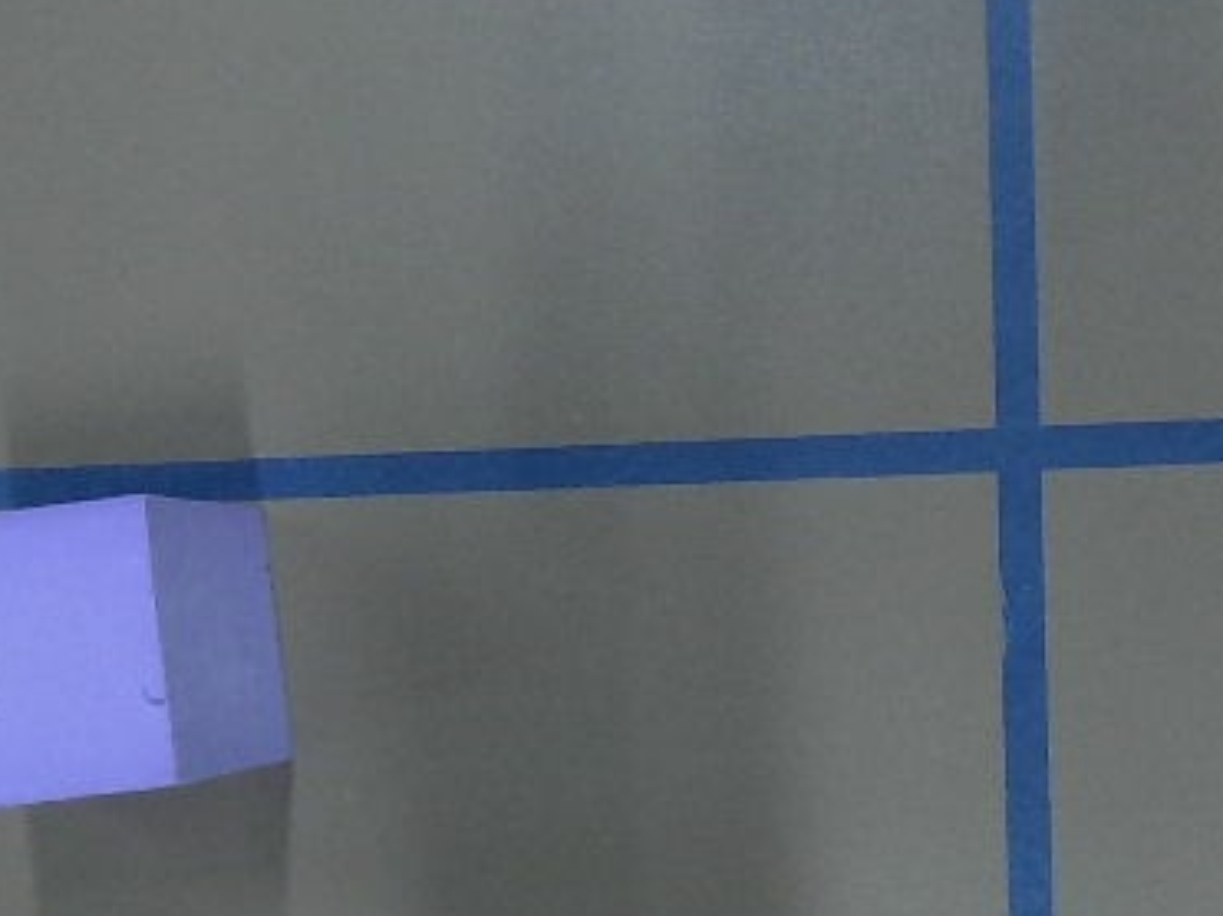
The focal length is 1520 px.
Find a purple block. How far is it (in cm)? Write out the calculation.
Location: (84, 647)
Opposite edges: (62, 505), (98, 792)
Apparent span = √((98 − 62)² + (792 − 505)²) = 289 px
Physical span ≈ 5.9 cm
Depth = focal length × physical span ÷ apparent span = 1520 × 5.9 ÷ 289 = 31.0 cm
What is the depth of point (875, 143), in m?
0.354
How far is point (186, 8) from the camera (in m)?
0.372
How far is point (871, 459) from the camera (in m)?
0.354
